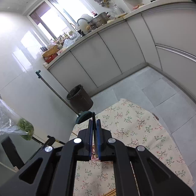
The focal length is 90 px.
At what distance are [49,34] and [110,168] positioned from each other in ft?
7.138

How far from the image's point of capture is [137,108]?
1.715 ft

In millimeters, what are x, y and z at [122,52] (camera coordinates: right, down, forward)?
(317, -590, 1064)

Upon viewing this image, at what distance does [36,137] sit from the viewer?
17.63 inches

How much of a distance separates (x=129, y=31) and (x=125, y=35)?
0.306 ft

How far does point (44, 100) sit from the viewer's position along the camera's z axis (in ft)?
2.710

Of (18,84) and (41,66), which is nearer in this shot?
(18,84)

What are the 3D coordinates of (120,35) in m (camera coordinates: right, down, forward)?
(0.288, -0.773, 0.929)

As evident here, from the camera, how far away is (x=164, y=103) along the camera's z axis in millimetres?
674

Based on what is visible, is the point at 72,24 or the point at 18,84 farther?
the point at 72,24

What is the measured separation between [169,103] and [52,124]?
43.06 inches

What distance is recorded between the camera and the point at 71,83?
1.268 m

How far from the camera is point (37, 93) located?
77.8cm

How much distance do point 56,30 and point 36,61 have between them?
96.0cm

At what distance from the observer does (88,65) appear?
44.86 inches

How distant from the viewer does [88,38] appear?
3.086ft

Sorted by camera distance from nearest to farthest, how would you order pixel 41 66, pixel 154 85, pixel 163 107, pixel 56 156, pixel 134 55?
pixel 56 156, pixel 163 107, pixel 154 85, pixel 41 66, pixel 134 55
